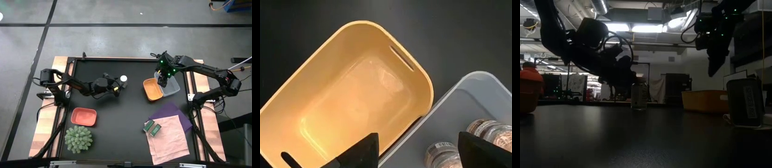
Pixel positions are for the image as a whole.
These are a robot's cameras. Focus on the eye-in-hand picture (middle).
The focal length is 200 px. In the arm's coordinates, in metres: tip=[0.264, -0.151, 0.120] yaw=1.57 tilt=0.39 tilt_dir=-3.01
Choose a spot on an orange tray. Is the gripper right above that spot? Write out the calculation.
Orange tray: pixel (343, 104)
Spot straight below the gripper: (414, 133)
Gap right in the image ≈ -0.082 m
Gap up in the image ≈ 0.029 m
Image right, in the arm's axes = (cos(yaw), sin(yaw)) = (cos(1.57), sin(1.57)) = (0.001, 1.000)
Image up, in the arm's axes = (-sin(yaw), cos(yaw)) = (-1.000, 0.001)
Move = gap right * image right + gap up * image up = -0.082 * (0.001, 1.000) + 0.029 * (-1.000, 0.001) = (-0.029, -0.082) m
Target = tip + move = (0.264, -0.151) + (-0.029, -0.082) = (0.235, -0.233) m
Distance to move = sqrt((-0.029)^2 + (-0.082)^2) = 0.087 m
Lined up (within 0.02 m)? 0.087 >= 0.02, so no
